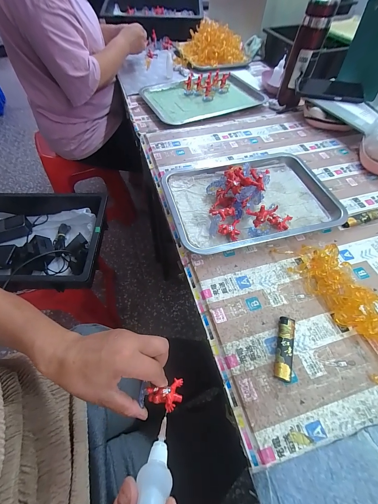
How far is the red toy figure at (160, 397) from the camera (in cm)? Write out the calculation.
Edge pixels: (142, 395), (182, 395)
Physical size ≈ 4.7 cm
Size in the image = 182 - 142 = 40 px
Focal length ≈ 230 px
Distance = focal length · physical size / size in the image = 230 · 4.7 / 40 = 27.0 cm
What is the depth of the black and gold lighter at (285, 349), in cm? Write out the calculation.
Edge pixels: (287, 317), (282, 380)
Physical size ≈ 8.3 cm
Size in the image = √((287 - 282)² + (380 - 317)²) = 63 px
Distance = focal length · physical size / size in the image = 230 · 8.3 / 63 = 30.3 cm
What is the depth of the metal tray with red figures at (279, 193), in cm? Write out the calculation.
Edge pixels: (177, 237), (340, 202)
Physical size ≈ 31.2 cm
Size in the image = √((340 - 177)² + (237 - 202)²) = 167 px
Distance = focal length · physical size / size in the image = 230 · 31.2 / 167 = 43.0 cm
